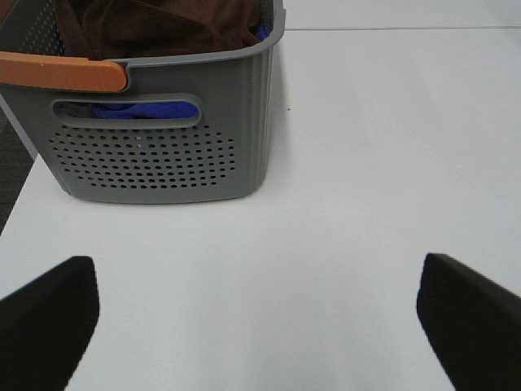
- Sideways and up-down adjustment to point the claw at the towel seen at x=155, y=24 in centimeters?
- Left: 11.1 cm and up: 7.3 cm
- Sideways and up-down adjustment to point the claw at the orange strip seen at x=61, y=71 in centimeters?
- Left: 14.0 cm and up: 4.0 cm
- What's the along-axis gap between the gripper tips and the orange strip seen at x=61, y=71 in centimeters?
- 20.3 cm
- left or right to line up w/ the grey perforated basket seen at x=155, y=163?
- Left
